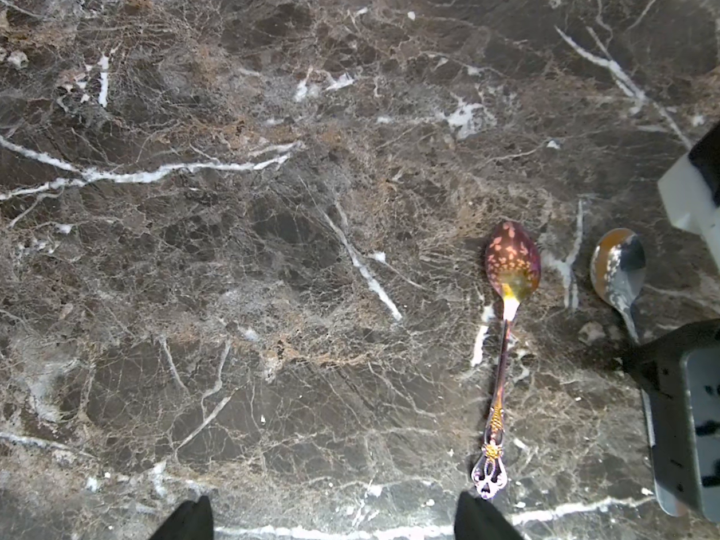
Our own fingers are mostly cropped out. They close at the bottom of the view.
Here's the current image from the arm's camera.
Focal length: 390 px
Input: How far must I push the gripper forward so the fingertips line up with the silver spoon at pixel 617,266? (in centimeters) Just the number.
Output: 16.2
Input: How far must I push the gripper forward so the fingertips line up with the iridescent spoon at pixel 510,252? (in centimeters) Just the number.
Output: 17.0
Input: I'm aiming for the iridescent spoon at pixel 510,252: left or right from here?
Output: right
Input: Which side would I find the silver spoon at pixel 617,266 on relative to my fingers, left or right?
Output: right
